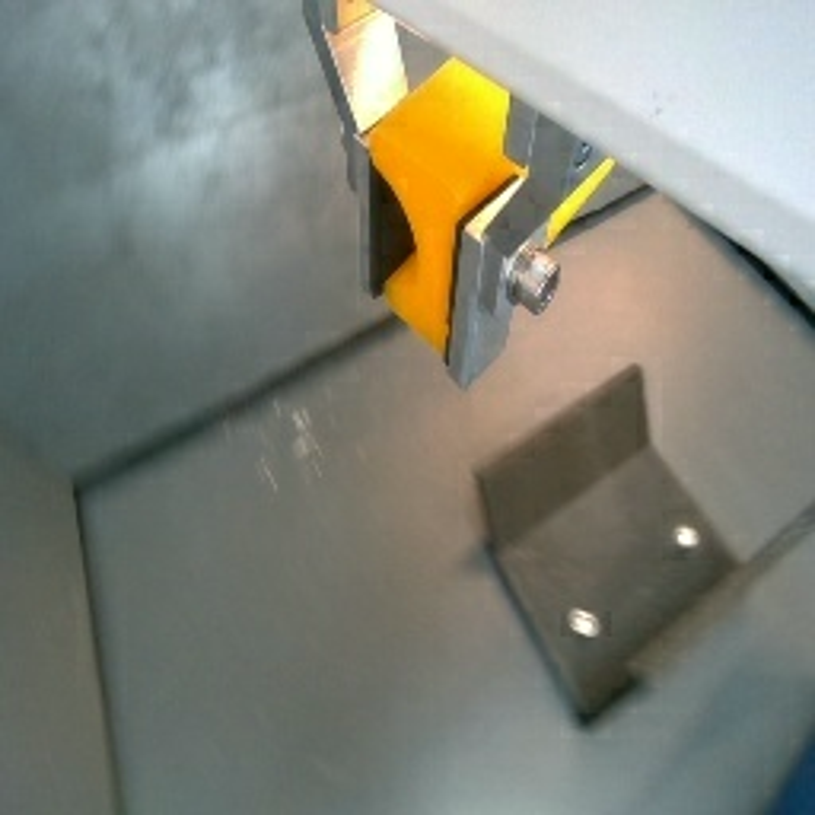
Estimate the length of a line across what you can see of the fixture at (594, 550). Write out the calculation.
Actual size ≈ 12.2 cm
Opposite edges: (508, 594), (693, 501)
Apparent size = sqrt((693 - 508)^2 + (594 - 501)^2) = 207 px
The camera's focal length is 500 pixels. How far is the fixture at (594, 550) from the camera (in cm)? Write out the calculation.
Depth = focal length * actual size / apparent size = 500 * 12.2 / 207 = 29.5 cm
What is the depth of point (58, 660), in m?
0.236
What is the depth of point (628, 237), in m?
0.406
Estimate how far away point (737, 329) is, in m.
0.363
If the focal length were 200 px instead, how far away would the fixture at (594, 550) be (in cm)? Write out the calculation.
Depth = focal length * actual size / apparent size = 200 * 12.2 / 207 = 11.8 cm
